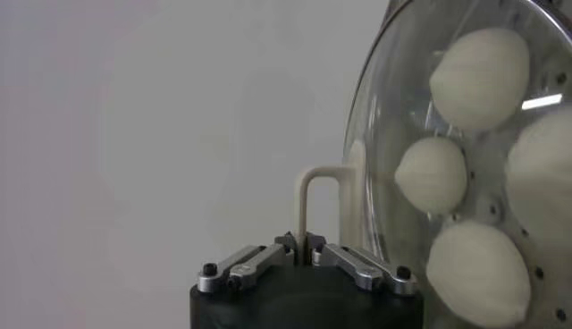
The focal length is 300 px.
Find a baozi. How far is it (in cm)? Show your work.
Pixel: (433, 174)
Opposite edges: (417, 208), (451, 141)
Span in pixels = √((451 - 417)² + (208 - 141)²) = 75 px
Real span ≈ 7.1 cm
Distance from the camera = focal length × real span / span in pixels = 300 × 7.1 / 75 = 28.4 cm
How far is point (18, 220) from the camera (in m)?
0.505
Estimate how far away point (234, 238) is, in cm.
50.5
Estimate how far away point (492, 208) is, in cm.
23.0
